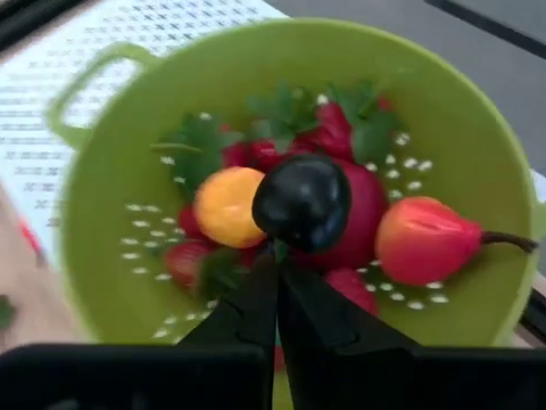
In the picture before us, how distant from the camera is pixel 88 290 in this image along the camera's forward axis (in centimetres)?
11.4

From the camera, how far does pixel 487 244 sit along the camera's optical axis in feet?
0.393

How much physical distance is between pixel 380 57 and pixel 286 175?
76mm

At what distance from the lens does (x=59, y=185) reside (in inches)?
8.19

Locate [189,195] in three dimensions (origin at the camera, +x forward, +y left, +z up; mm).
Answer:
(160, 37, 4)

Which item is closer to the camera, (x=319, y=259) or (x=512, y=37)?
(x=319, y=259)

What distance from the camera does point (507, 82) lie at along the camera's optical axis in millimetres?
1434

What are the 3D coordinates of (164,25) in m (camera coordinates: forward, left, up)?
(0.267, 0.080, 0.132)

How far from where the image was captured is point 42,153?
0.219 metres

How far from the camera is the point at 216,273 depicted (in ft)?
0.454

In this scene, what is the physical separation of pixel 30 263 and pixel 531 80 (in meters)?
1.685

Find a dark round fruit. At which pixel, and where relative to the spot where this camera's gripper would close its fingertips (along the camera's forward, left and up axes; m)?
(302, 204), offset (-0.009, -0.006, 0.019)

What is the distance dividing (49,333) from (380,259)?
11.85 inches

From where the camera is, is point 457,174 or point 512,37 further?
point 512,37

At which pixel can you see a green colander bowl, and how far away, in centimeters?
(291, 59), 16.0 centimeters

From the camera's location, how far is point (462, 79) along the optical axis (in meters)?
0.132

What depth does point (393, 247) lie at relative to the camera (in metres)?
0.125

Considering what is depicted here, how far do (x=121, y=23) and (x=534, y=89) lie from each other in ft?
5.180

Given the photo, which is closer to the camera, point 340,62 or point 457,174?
point 457,174
